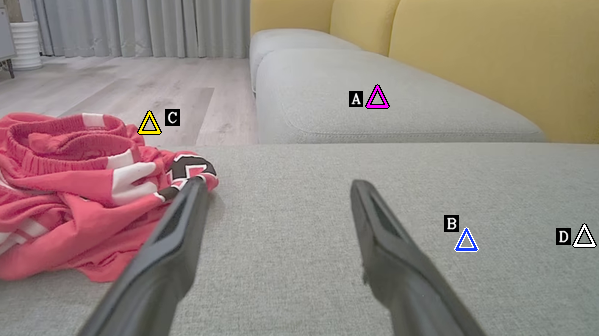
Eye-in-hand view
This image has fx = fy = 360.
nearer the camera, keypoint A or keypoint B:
Keypoint B
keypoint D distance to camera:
31 centimetres
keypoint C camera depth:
170 centimetres
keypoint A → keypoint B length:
56 centimetres
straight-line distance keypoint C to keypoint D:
171 centimetres
